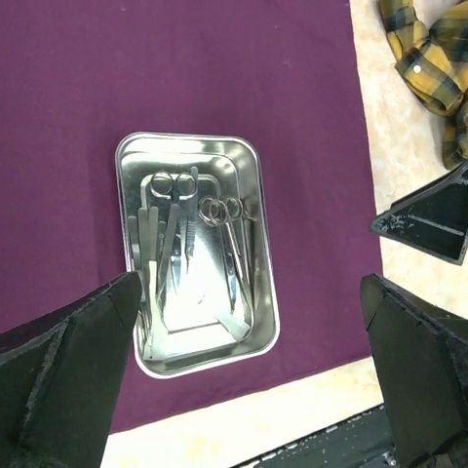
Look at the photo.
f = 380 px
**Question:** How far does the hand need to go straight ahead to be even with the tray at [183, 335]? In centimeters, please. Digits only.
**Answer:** 10.2

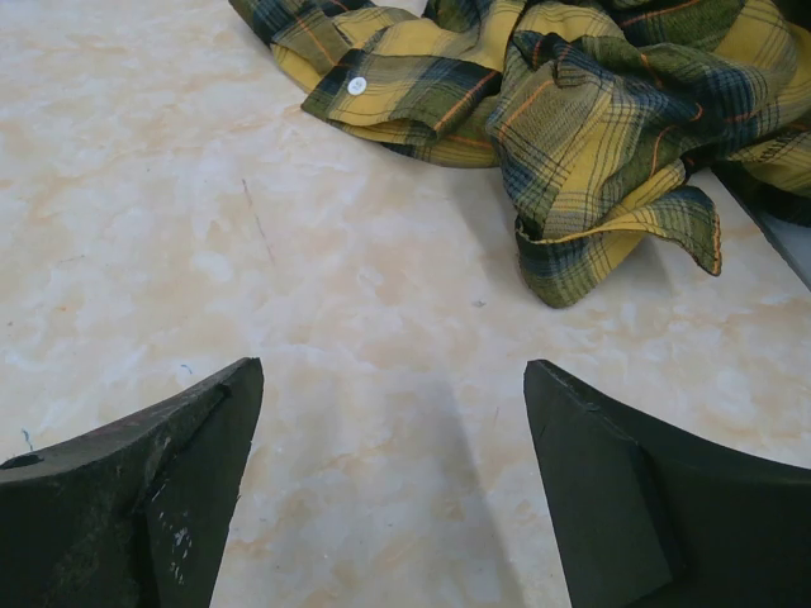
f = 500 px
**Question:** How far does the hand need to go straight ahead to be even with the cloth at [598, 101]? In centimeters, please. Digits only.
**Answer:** 12.0

